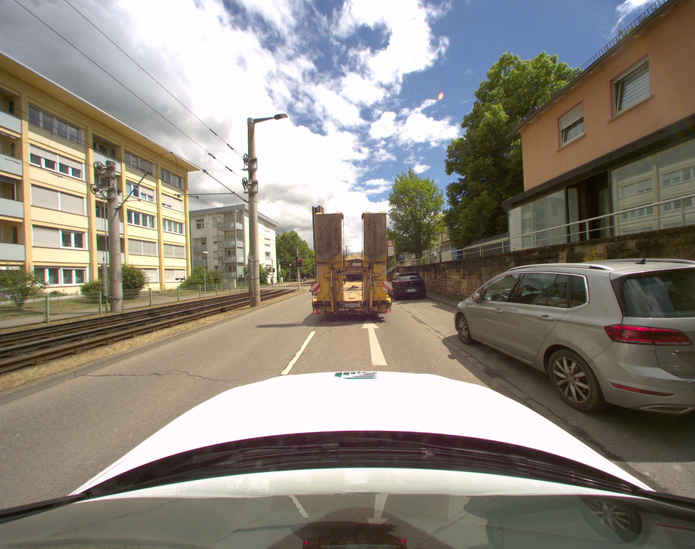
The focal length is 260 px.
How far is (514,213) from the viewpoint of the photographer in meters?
12.5

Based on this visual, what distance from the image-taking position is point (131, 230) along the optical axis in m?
23.6

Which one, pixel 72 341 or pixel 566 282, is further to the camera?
pixel 72 341

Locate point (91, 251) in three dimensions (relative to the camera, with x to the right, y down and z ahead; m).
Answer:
(-20.16, -1.67, 20.10)

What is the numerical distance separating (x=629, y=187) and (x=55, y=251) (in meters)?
30.6

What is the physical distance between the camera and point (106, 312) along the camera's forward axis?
13156 millimetres

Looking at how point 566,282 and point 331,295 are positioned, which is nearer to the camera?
point 566,282

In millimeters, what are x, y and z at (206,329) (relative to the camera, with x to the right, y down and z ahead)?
(-4170, 1603, 7450)

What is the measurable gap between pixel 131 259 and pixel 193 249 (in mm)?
26720

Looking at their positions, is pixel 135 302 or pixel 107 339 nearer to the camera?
pixel 107 339

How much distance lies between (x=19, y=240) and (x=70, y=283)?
390 cm

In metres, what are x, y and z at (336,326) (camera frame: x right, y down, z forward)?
(-0.49, 1.60, 7.86)

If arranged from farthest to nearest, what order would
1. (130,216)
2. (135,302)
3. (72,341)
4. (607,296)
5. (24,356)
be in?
(130,216) → (135,302) → (72,341) → (24,356) → (607,296)

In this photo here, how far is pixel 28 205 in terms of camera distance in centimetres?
1645

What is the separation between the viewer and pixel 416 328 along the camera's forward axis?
713 cm

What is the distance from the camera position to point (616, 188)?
7943 millimetres

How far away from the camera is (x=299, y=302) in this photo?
580 inches

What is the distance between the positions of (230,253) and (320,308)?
4317 centimetres

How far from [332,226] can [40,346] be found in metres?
8.32

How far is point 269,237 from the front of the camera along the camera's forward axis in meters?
53.3

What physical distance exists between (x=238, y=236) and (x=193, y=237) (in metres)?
9.53

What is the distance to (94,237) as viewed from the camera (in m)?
20.2

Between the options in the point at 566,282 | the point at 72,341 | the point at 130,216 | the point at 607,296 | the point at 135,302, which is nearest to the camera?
the point at 607,296
